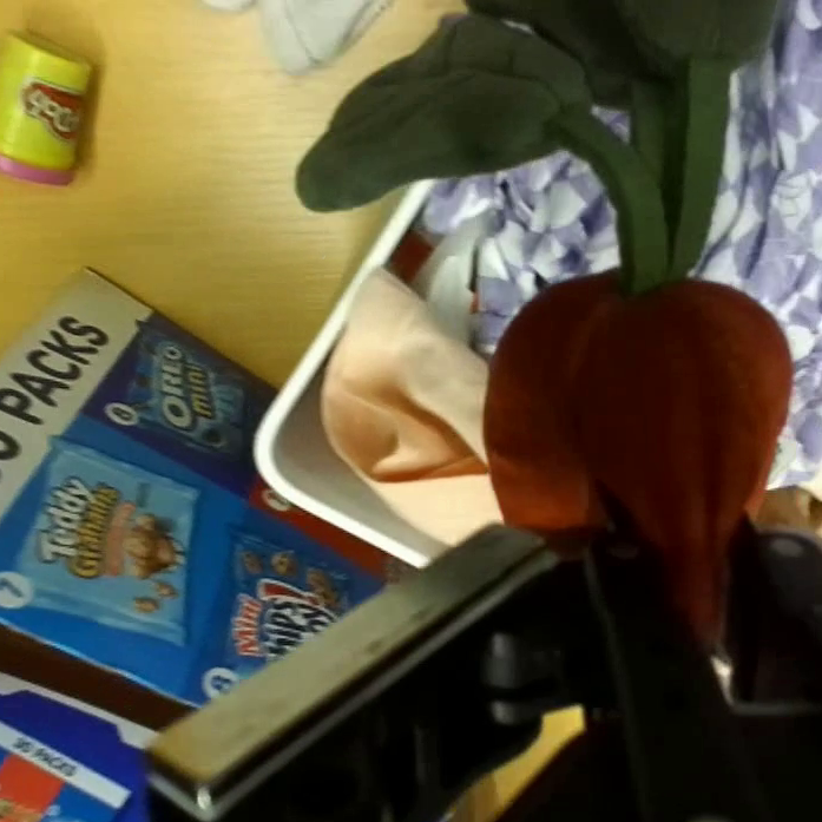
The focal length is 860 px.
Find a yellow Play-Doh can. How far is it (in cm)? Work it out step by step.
Position in the image: (18, 133)
Endpoints: (6, 173), (66, 51)
Apparent span = √((66 − 6)² + (173 − 51)²) = 136 px
Actual span ≈ 6.0 cm
Distance from the camera = focal length × actual span ÷ apparent span = 860 × 6.0 ÷ 136 = 37.9 cm
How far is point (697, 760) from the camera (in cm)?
7.8
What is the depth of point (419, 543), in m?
0.358
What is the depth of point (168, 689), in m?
0.313
